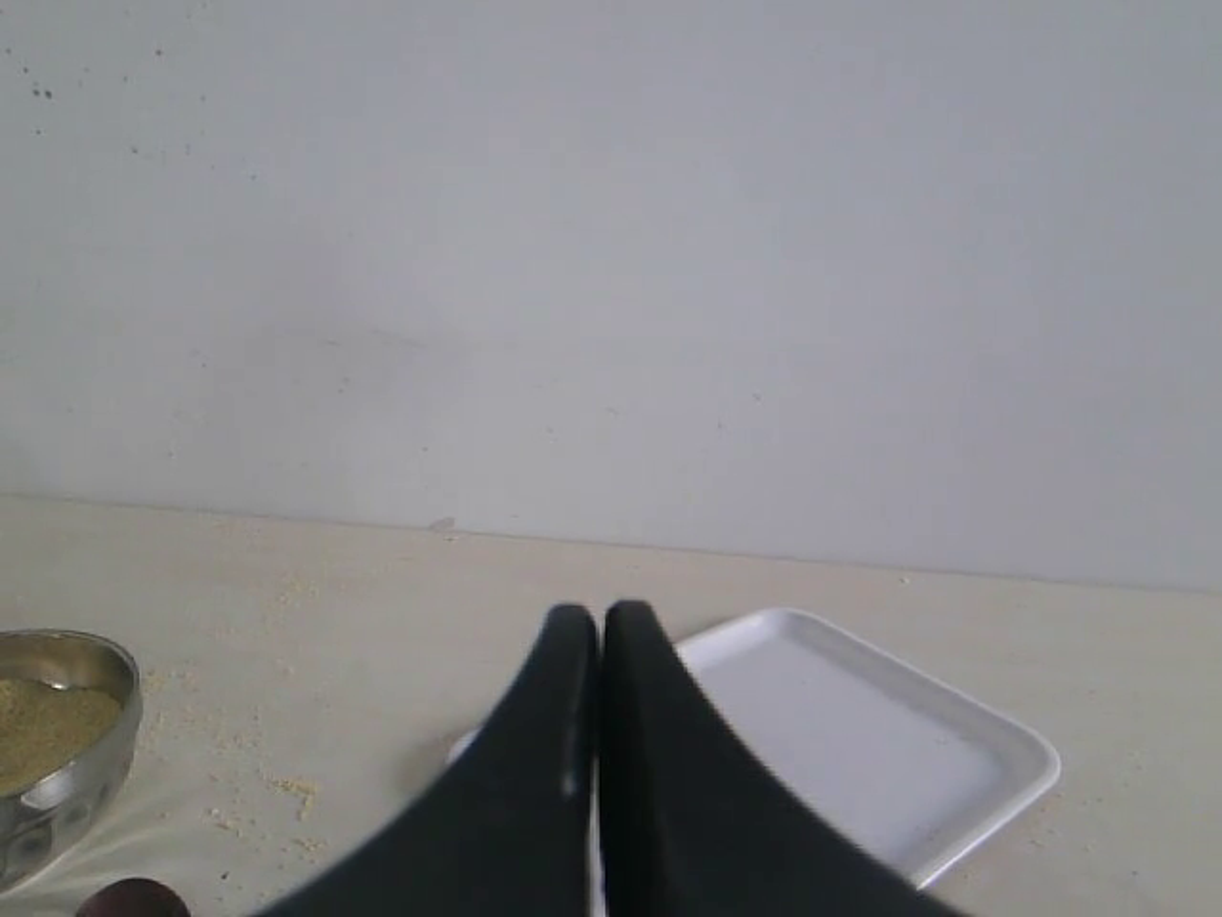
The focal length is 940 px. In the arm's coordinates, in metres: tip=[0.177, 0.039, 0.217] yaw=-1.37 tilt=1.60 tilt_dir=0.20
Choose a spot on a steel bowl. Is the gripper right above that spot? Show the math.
Steel bowl: at (48, 812)
Where the gripper would land: below the picture
Error right in the picture ≈ -0.213 m
Error up in the picture ≈ 0.196 m
Picture right, in the arm's axes = (cos(yaw), sin(yaw)) = (cos(-1.37), sin(-1.37)) = (0.199, -0.980)
Picture up, in the arm's axes = (-sin(yaw), cos(yaw)) = (0.980, 0.199)
Move = error right * picture right + error up * picture up = -0.213 * (0.199, -0.980) + 0.196 * (0.980, 0.199) = (0.150, 0.248) m
New position = tip + move = (0.177, 0.039) + (0.150, 0.248) = (0.327, 0.287) m
Distance to move = sqrt(0.150^2 + 0.248^2) = 0.290 m
Lined up (within 0.02 m)? 0.290 >= 0.02, so no
